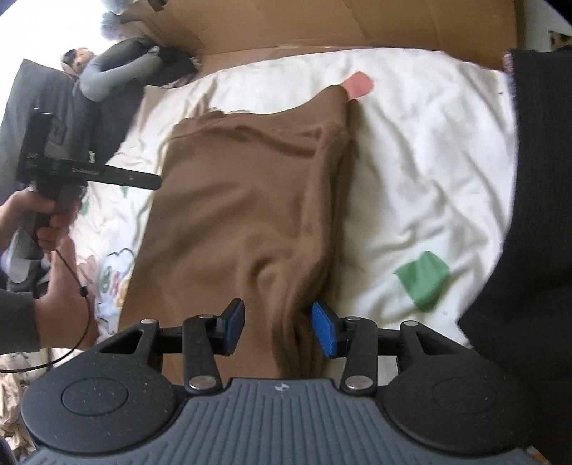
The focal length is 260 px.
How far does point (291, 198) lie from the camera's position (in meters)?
0.239

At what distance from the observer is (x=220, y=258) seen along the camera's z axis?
0.826ft

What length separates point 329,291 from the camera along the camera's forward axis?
0.200 meters

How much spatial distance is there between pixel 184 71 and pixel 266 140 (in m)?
0.518

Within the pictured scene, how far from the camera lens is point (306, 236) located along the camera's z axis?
0.690 ft

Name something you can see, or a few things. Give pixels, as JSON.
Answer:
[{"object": "black cloth", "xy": [529, 250]}]

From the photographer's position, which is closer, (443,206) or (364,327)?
(364,327)

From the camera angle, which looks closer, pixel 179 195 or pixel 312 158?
pixel 312 158

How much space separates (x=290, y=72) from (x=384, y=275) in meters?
0.327

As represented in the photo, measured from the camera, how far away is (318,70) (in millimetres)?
318

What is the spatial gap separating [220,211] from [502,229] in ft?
0.864

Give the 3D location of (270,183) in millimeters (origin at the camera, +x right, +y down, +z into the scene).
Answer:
(-15, -57, 257)

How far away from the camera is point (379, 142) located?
0.231 meters

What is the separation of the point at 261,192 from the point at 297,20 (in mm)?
335

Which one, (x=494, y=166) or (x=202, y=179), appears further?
(x=202, y=179)

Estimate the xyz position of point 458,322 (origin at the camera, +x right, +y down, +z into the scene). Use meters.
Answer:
(0.113, 0.052, 0.143)

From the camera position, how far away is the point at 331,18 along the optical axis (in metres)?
0.291

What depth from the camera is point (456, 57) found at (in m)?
0.215
